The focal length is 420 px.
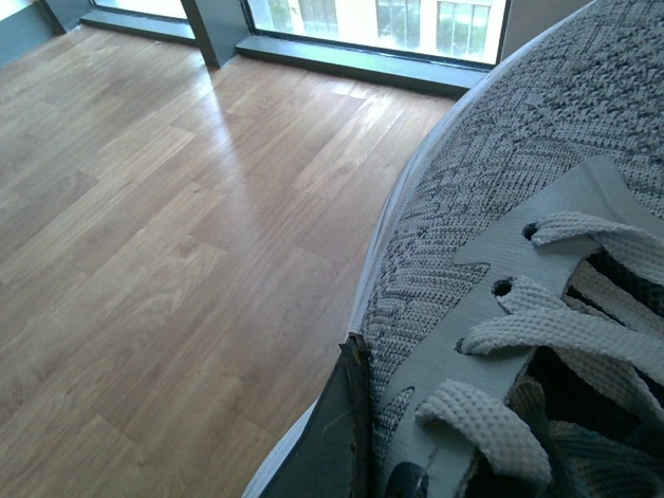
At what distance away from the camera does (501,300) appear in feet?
0.24

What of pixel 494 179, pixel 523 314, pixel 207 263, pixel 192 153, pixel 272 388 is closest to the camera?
pixel 523 314

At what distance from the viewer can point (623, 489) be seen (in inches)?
2.74

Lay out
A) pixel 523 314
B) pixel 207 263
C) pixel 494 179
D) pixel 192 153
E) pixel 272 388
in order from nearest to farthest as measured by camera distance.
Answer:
1. pixel 523 314
2. pixel 494 179
3. pixel 272 388
4. pixel 207 263
5. pixel 192 153

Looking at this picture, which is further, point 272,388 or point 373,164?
point 373,164

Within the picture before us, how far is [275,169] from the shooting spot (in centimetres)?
109.1

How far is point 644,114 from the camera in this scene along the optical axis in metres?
0.09

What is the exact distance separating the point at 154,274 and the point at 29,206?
52.5 centimetres

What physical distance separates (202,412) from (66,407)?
0.865 feet

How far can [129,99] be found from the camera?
1.47 metres

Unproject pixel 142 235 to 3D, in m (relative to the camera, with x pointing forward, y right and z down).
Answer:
(0.995, -0.450, -0.033)

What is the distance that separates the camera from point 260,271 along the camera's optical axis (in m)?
0.86

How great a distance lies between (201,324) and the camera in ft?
2.63

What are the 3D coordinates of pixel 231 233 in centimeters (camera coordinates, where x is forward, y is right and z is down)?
(95.5, -22.9, -3.6)

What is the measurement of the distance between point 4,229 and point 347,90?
1032 mm

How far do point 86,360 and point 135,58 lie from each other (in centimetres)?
139.7

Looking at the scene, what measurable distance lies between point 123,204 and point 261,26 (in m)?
0.83

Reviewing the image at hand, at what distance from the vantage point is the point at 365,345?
0.09 m

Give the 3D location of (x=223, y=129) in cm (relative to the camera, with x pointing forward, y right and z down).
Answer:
(126.1, -32.4, -35.7)

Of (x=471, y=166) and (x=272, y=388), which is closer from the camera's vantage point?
(x=471, y=166)

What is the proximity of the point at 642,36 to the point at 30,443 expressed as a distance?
927 mm

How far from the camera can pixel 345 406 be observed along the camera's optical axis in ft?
0.24
